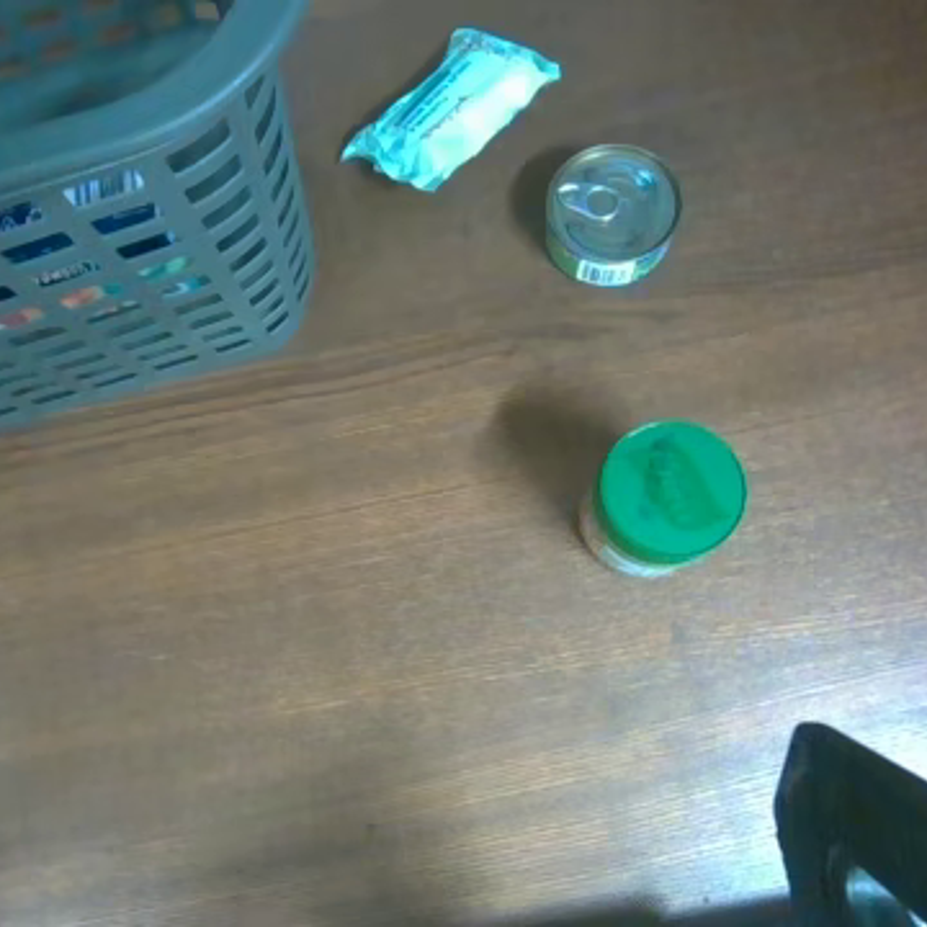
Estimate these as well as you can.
> If the green-lidded jar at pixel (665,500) were nudged toward the picture's centre line, which way would it travel, right or left? Answer in JSON.
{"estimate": "left"}
> Should the operator aim the camera further right or left to push the green-lidded jar out of the frame sooner? Answer in JSON.
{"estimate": "left"}
